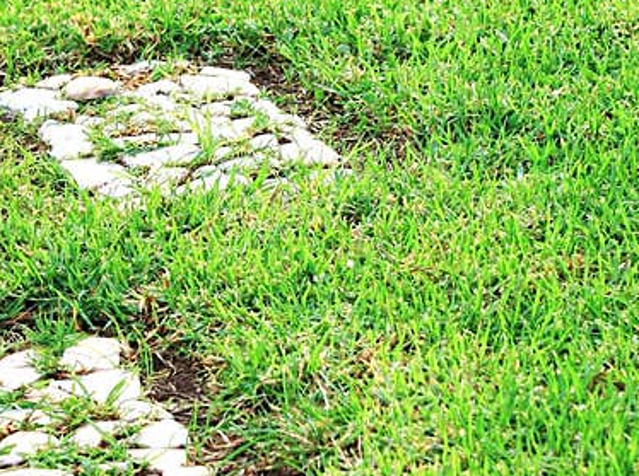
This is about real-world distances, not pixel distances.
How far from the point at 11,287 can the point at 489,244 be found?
3.56 ft

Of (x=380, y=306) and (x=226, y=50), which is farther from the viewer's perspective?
(x=226, y=50)

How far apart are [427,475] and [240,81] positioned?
1981 millimetres

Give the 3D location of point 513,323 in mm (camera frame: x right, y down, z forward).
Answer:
(400, 177, 3021)

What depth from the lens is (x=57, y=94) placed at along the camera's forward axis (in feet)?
13.8

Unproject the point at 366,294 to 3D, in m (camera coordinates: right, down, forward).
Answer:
(0.10, 0.12, 3.11)

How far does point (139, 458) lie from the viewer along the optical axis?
275cm

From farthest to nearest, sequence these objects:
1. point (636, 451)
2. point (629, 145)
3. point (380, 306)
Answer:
point (629, 145) > point (380, 306) > point (636, 451)

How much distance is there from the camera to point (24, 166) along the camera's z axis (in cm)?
374

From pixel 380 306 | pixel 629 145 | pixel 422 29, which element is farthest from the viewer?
pixel 422 29

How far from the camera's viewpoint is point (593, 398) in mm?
2727

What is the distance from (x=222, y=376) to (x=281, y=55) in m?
1.69

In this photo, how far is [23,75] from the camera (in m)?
4.36

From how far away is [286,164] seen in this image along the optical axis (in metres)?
3.75

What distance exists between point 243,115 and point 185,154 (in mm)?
296

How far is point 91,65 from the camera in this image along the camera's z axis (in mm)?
4405

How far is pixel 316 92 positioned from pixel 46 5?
3.49 feet

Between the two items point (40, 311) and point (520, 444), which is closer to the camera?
point (520, 444)

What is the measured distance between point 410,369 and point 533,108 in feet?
4.20

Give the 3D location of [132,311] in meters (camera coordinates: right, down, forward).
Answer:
(-0.41, 0.16, 3.18)

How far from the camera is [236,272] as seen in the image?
3.22 m

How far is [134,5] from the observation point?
15.2 feet
